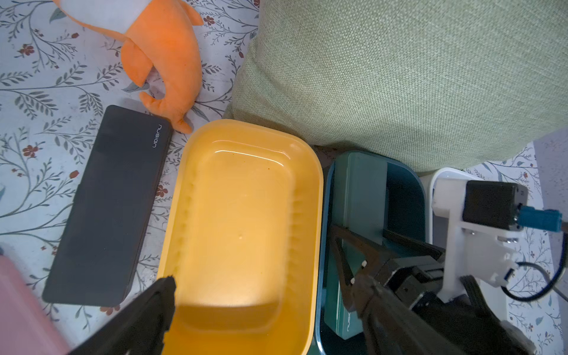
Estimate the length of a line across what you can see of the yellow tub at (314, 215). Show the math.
True size ≈ 16.1 cm
Opposite edges: (165, 235), (319, 244)
Size in pixels = √((319 - 165)² + (244 - 235)²) = 154 px
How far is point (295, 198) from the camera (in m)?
0.285
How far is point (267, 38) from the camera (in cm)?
19.2
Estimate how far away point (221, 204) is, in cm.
26.1
